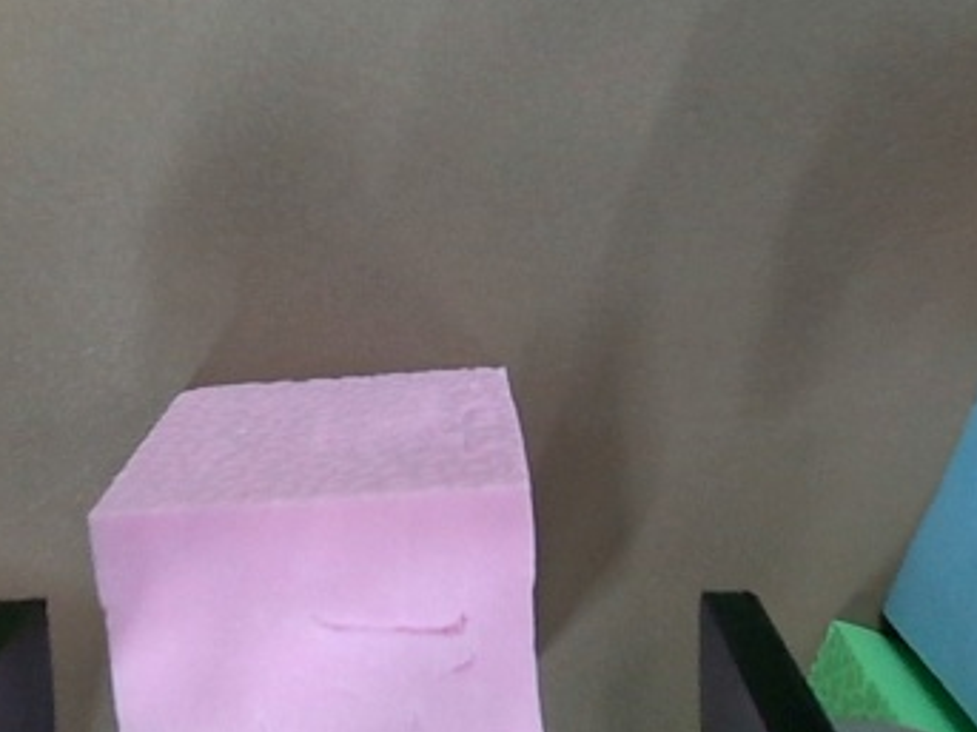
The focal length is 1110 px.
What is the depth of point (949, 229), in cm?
19.9
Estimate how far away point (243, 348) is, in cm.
20.0
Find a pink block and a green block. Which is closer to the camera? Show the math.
Pink block: at (311, 548), depth ~ 14.2 cm
Green block: at (870, 679), depth ~ 19.1 cm
Comparison: 14.2 < 19.1
Closer: pink block
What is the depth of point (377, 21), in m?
0.192
